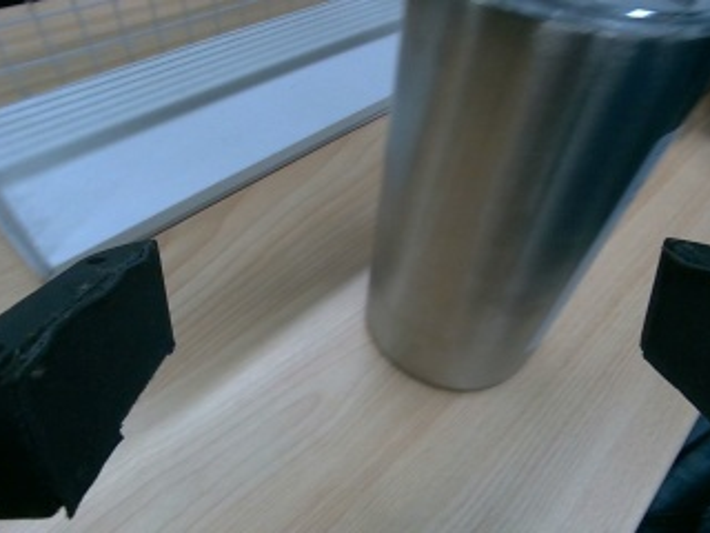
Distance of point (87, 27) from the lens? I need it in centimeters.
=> 40.2 centimeters
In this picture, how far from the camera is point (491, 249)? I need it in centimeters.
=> 15.9 centimeters
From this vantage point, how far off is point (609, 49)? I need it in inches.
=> 4.3 inches
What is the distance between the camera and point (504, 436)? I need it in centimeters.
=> 20.7 centimeters
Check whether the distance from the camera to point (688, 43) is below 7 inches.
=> yes
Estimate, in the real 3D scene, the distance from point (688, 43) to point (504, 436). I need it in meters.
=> 0.160 meters
